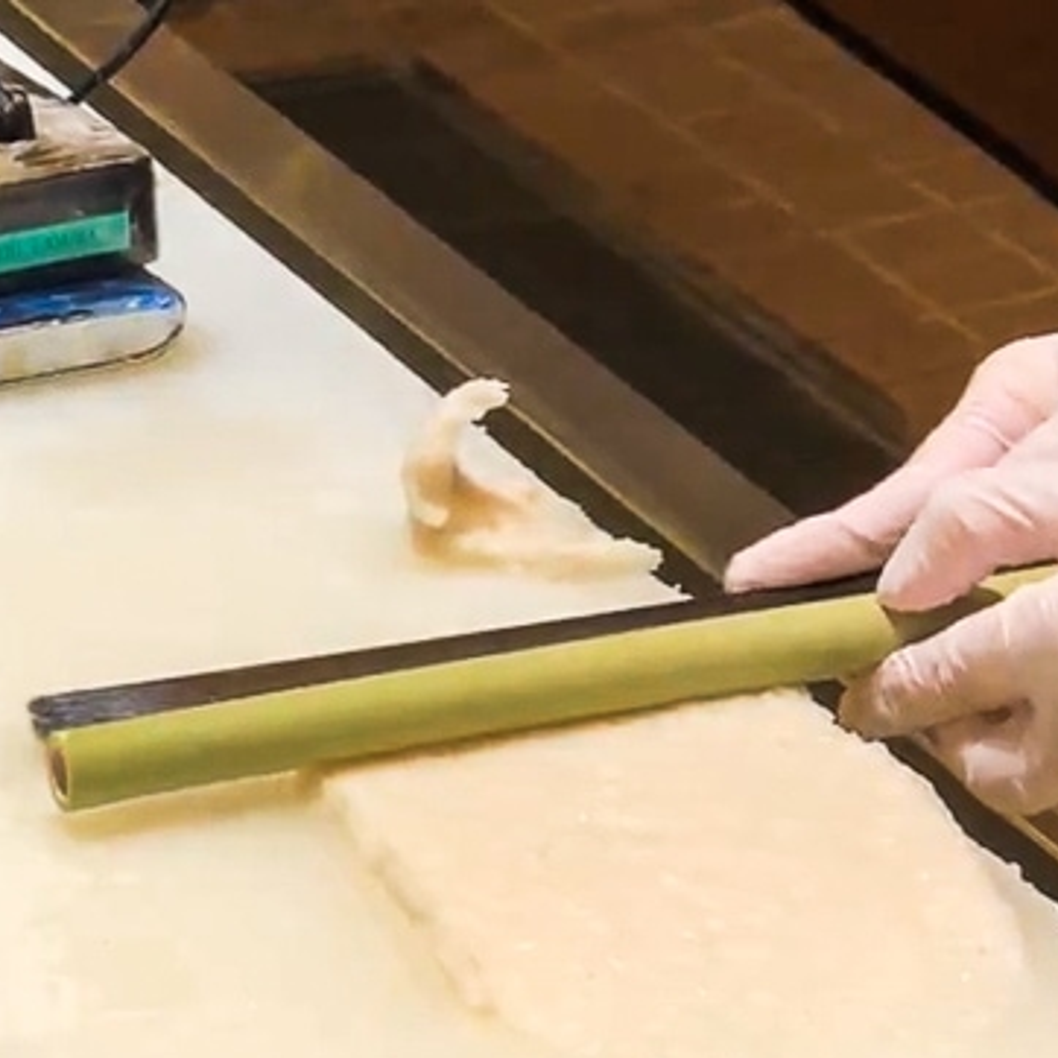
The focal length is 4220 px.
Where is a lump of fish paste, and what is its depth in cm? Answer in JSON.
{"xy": [498, 504], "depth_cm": 119.9}
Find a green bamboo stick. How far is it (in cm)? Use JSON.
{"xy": [480, 699], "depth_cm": 106.9}
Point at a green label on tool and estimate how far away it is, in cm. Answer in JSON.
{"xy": [42, 246], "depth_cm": 125.2}
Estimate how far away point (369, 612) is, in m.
1.163
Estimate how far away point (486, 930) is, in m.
1.025
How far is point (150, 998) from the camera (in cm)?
101.5
